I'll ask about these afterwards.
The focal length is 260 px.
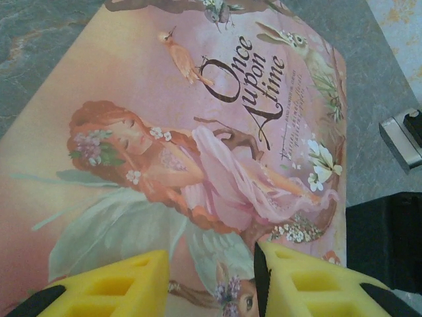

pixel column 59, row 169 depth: 95 millimetres.
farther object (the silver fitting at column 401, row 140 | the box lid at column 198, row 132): The silver fitting.
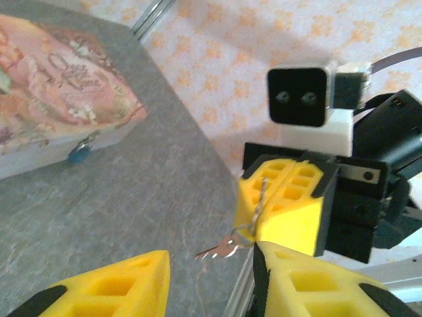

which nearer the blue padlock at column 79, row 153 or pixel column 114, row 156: The blue padlock at column 79, row 153.
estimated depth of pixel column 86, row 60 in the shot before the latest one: 117 millimetres.
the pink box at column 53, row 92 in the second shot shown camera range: 318 millimetres.
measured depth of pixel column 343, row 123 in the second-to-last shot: 198 millimetres.
